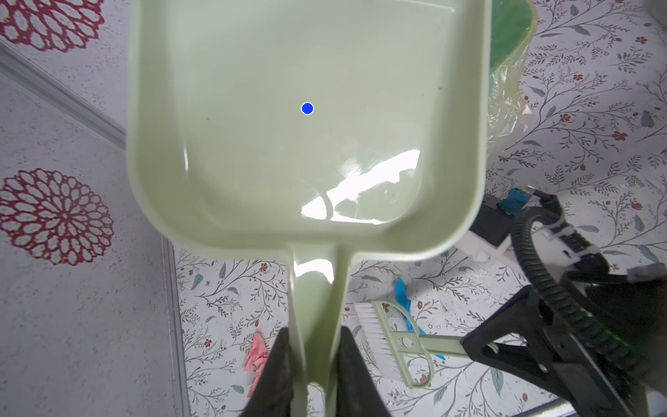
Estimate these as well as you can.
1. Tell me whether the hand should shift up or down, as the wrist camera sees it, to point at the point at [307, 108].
up
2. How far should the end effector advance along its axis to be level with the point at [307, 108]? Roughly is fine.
about 4 cm
